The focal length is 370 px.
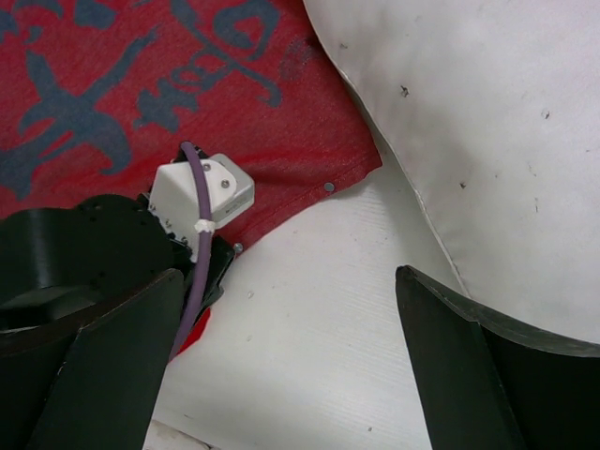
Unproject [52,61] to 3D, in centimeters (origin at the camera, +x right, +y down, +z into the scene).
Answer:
(-33.3, -22.2, 48.8)

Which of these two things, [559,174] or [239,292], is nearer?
[559,174]

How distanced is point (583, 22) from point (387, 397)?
325 millimetres

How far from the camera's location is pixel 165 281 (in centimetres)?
12.9

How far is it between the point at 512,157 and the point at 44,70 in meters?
0.567

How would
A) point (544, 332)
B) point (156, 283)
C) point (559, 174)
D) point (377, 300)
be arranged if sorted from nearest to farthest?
point (544, 332)
point (156, 283)
point (559, 174)
point (377, 300)

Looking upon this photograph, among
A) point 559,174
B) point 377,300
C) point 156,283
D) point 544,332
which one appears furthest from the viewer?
point 377,300

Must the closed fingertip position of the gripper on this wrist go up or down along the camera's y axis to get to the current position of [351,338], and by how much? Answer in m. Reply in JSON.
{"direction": "down", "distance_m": 0.093}

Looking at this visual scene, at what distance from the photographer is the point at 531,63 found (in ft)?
0.692

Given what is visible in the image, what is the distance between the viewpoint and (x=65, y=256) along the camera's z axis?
0.165m

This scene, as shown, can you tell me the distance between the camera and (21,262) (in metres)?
0.159

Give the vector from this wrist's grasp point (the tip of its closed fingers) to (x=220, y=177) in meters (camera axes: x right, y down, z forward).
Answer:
(-0.048, -0.052, 0.094)

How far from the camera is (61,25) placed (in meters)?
0.488

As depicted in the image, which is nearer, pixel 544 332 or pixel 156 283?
pixel 544 332

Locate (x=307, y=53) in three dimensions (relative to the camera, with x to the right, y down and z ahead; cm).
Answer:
(0.6, -18.1, 38.3)

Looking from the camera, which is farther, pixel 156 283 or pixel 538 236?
pixel 538 236

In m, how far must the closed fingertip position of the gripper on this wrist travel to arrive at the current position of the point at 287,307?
0.250

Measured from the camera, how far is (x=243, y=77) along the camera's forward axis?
1.370 ft

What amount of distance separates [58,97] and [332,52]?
1.239 feet

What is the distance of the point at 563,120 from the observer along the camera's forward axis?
0.663ft

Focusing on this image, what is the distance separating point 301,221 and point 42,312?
261 mm

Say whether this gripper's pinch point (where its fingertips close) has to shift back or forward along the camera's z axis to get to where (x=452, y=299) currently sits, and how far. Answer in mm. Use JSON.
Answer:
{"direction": "back", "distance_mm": 45}

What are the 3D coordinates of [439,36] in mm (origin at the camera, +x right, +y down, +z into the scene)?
(90, -126, 241)

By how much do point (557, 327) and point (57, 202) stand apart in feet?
1.699

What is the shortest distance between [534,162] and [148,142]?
1.314 feet

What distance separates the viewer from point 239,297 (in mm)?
402

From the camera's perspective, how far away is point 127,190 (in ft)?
1.415
